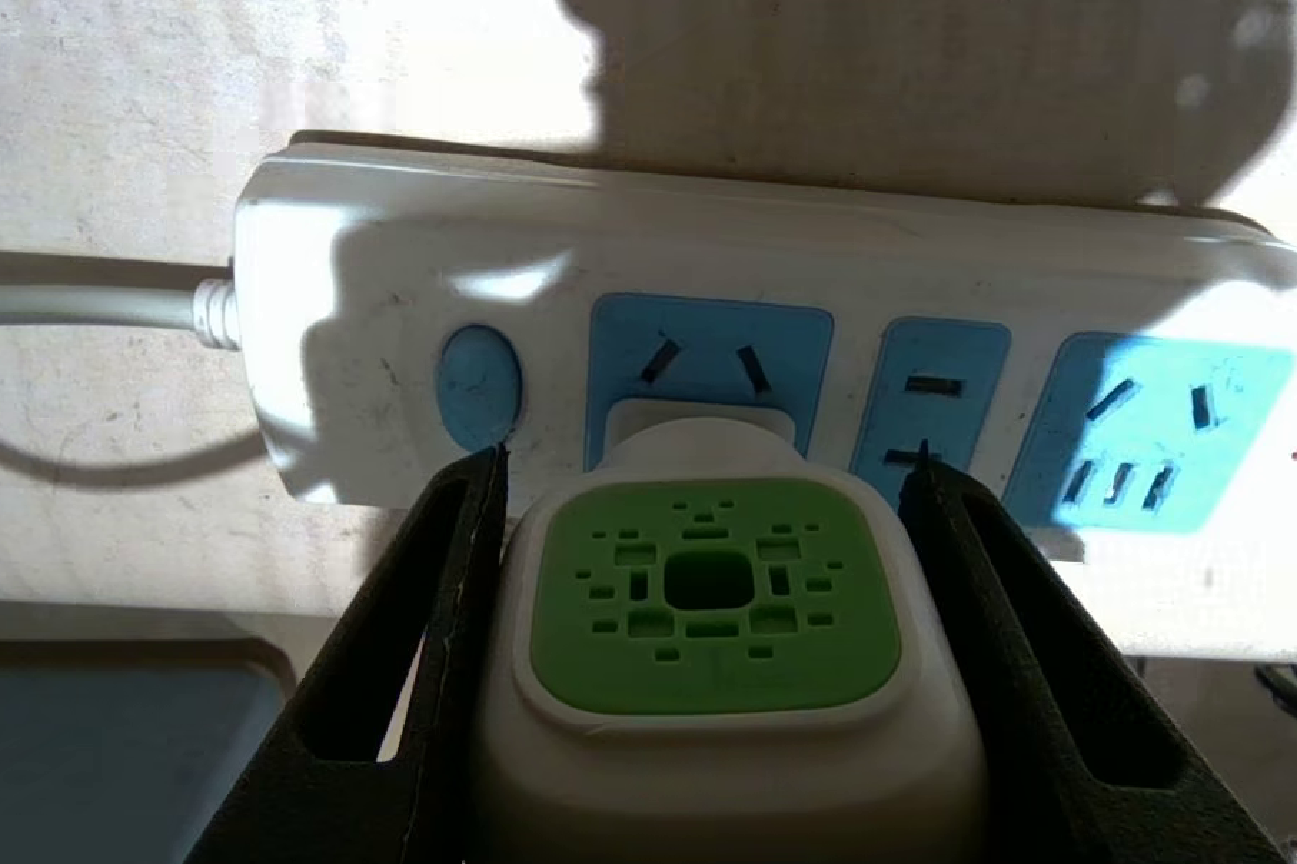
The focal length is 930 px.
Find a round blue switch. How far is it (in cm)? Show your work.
Location: (475, 375)
Edge pixels: (436, 387), (521, 387)
Size in pixels = 521 - 436 = 85 px
True size: about 1.3 cm
Depth = focal length * true size / size in pixels = 930 * 1.3 / 85 = 14.2 cm
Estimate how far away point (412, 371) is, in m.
0.140
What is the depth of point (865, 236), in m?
0.130
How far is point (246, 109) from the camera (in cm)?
14.9
